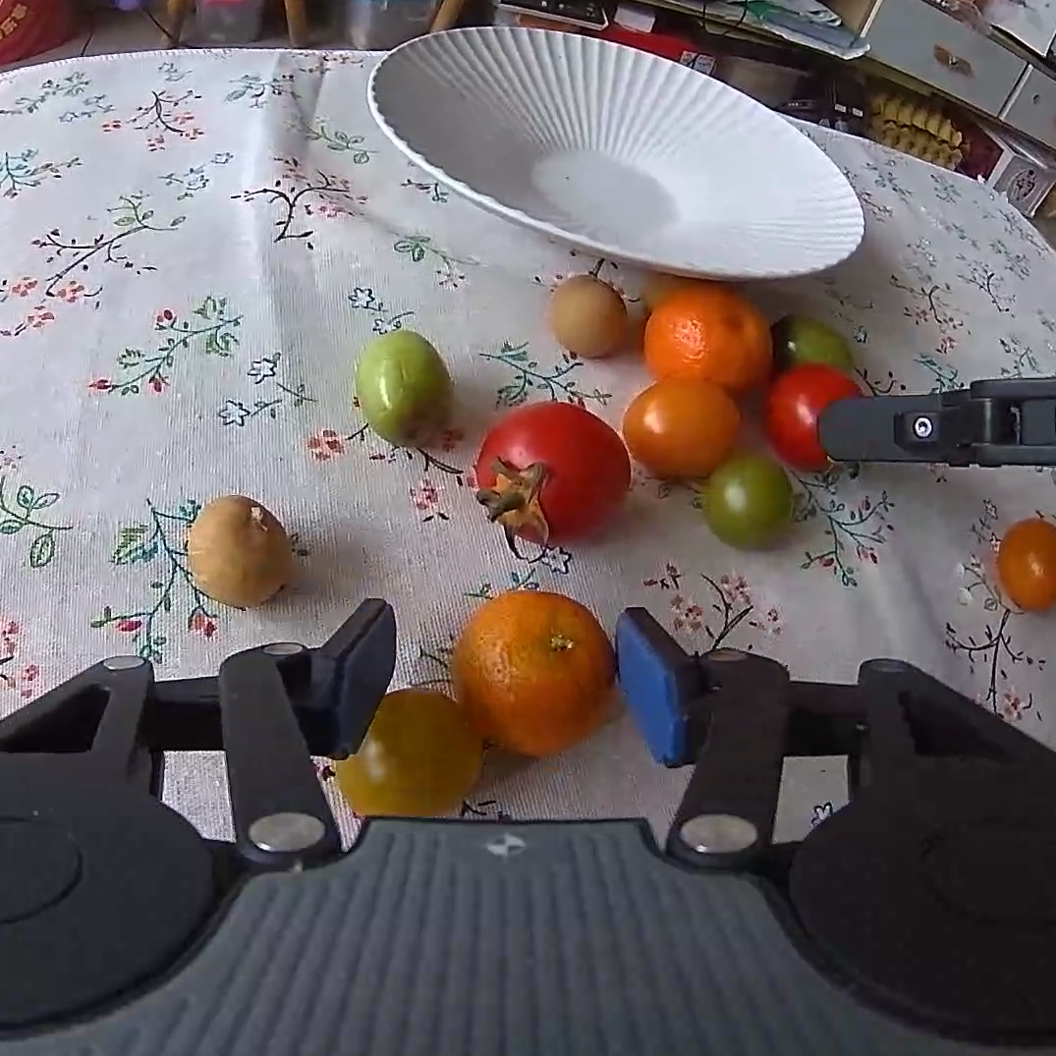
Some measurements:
Is the green tomato at [748, 499] or the red tomato at [551, 468] bigger in real life? the red tomato
The green tomato at [748, 499] stays put while the white ribbed plate at [611, 148] is moved to it. Is that move closer to the camera or farther from the camera? closer
Looking at the picture, would you say the red tomato at [551, 468] is left or right of the green tomato at [748, 499]? left
With the camera as the reference point, is the white ribbed plate at [611, 148] closer or farther than the orange at [534, 659]? farther
Reply with right or left: which side of the green tomato at [748, 499] is the orange at [534, 659] on in the image? left
